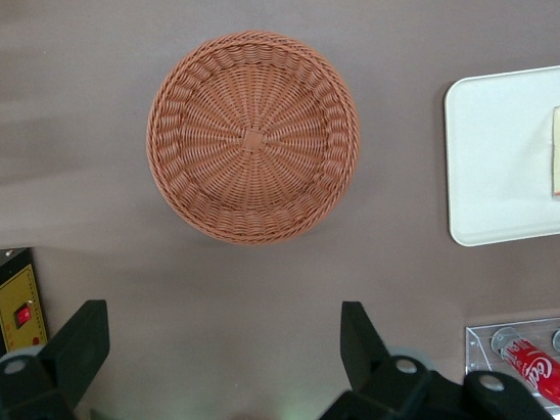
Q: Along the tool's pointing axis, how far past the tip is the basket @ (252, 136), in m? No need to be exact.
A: Approx. 0.44 meters
